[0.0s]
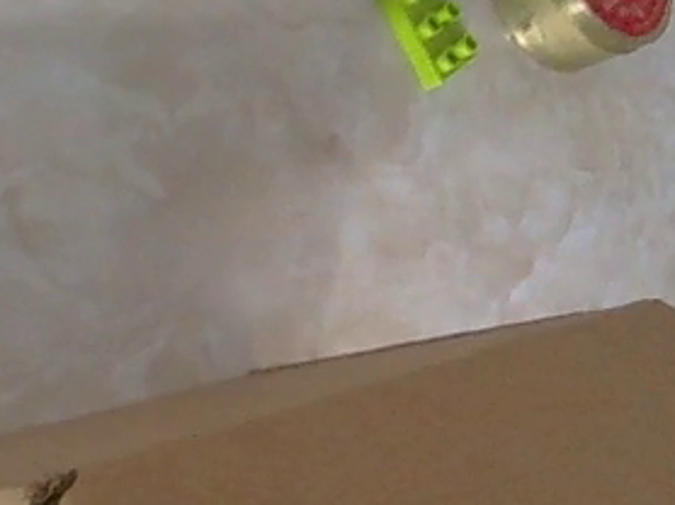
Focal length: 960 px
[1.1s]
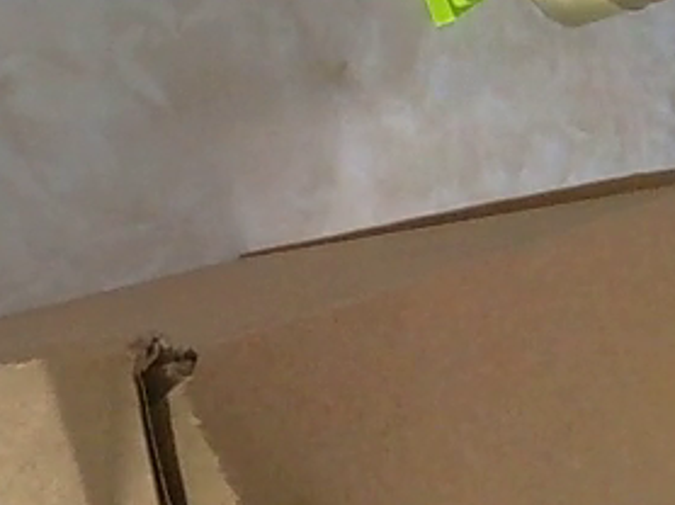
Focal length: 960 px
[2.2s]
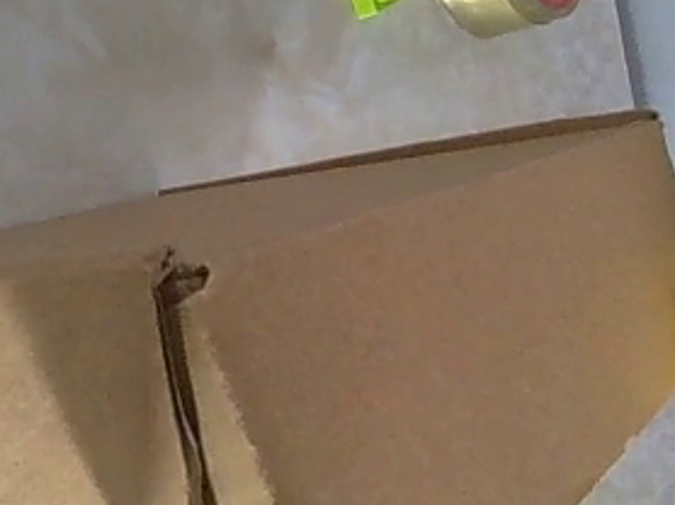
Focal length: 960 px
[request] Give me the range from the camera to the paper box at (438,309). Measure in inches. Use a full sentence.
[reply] The paper box at (438,309) appears at a camera distance of 4.9 inches.
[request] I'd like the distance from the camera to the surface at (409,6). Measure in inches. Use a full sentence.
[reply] The scene depth at the surface at (409,6) is 17.3 inches.
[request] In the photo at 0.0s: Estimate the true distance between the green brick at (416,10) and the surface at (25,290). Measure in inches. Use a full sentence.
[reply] Measured point to point, the green brick at (416,10) and the surface at (25,290) are 8.4 inches apart.
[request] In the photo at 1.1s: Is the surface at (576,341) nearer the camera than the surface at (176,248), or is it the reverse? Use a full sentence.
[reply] From the camera's viewpoint, the closer of the surface at (576,341) and the surface at (176,248) is the surface at (576,341).
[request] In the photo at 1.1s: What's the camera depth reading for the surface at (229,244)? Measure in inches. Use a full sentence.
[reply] The surface at (229,244) sits 11.7 inches from the camera.
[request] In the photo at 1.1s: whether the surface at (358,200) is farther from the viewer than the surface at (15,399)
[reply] Yes.
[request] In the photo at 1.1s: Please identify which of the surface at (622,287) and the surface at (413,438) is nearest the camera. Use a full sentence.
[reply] Of the surface at (622,287) and the surface at (413,438), nearest the camera position is the surface at (413,438).
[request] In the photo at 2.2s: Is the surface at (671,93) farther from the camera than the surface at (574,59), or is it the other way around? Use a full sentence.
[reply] Measured from the camera, the farther of the surface at (671,93) and the surface at (574,59) is the surface at (671,93).
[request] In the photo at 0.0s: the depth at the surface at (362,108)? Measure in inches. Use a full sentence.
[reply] The z-distance from the camera to the surface at (362,108) is 15.3 inches.
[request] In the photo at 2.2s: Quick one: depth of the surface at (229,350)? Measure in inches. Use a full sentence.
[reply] From the look of it, the surface at (229,350) is 3.6 inches from the camera.
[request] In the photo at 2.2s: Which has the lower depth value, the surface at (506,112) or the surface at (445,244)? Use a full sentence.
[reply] Of the surface at (506,112) and the surface at (445,244), the shallower in depth is the surface at (445,244).
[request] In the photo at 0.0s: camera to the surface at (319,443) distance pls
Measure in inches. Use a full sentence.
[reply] The image puts the surface at (319,443) at a depth of 5.7 inches.
